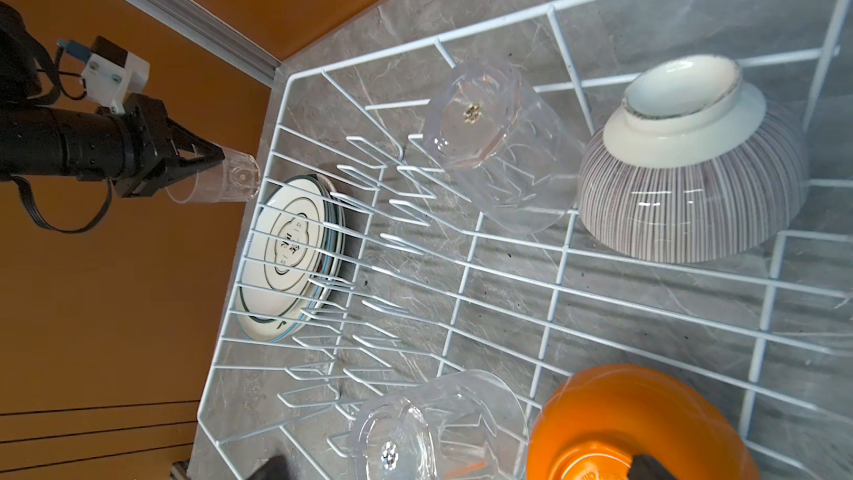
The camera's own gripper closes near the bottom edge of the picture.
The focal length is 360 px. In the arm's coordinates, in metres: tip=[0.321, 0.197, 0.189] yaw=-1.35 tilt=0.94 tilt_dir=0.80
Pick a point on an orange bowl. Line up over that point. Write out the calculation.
Orange bowl: at (620, 411)
Spot straight below the gripper: (579, 427)
Gap right in the image ≈ 0.018 m
Gap up in the image ≈ 0.007 m
Image right, in the arm's axes = (cos(yaw), sin(yaw)) = (cos(-1.35), sin(-1.35)) = (0.219, -0.976)
Image up, in the arm's axes = (-sin(yaw), cos(yaw)) = (0.976, 0.219)
Move = gap right · image right + gap up · image up = 0.018 · (0.219, -0.976) + 0.007 · (0.976, 0.219) = (0.011, -0.016) m
Target = tip + move = (0.321, 0.197) + (0.011, -0.016) = (0.332, 0.181) m
Distance to move = √(0.011² + (-0.016)²) = 0.019 m
Lined up already (within 0.02 m)? 0.019 < 0.02, so yes
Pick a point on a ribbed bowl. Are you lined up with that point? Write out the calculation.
Ribbed bowl: at (694, 213)
Spot straight below the gripper: (579, 427)
Gap right in the image ≈ 0.061 m
Gap up in the image ≈ 0.091 m
Image right, in the arm's axes = (cos(yaw), sin(yaw)) = (cos(-1.35), sin(-1.35)) = (0.219, -0.976)
Image up, in the arm's axes = (-sin(yaw), cos(yaw)) = (0.976, 0.219)
Move = gap right · image right + gap up · image up = 0.061 · (0.219, -0.976) + 0.091 · (0.976, 0.219) = (0.102, -0.040) m
Target = tip + move = (0.321, 0.197) + (0.102, -0.040) = (0.423, 0.157) m
Distance to move = √(0.102² + (-0.040)²) = 0.110 m
Lined up (within 0.02 m)? 0.110 ≥ 0.02, so no
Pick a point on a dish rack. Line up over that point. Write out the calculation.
Dish rack: at (371, 345)
Spot straight below the gripper: (579, 427)
Gap right in the image ≈ -0.239 m
Gap up in the image ≈ 0.054 m
Image right, in the arm's axes = (cos(yaw), sin(yaw)) = (cos(-1.35), sin(-1.35)) = (0.219, -0.976)
Image up, in the arm's axes = (-sin(yaw), cos(yaw)) = (0.976, 0.219)
Move = gap right · image right + gap up · image up = -0.239 · (0.219, -0.976) + 0.054 · (0.976, 0.219) = (0.000, 0.245) m
Target = tip + move = (0.321, 0.197) + (0.000, 0.245) = (0.321, 0.442) m
Distance to move = √(0.000² + 0.245²) = 0.245 m
Lined up already (within 0.02 m)? 0.245 ≥ 0.02, so no
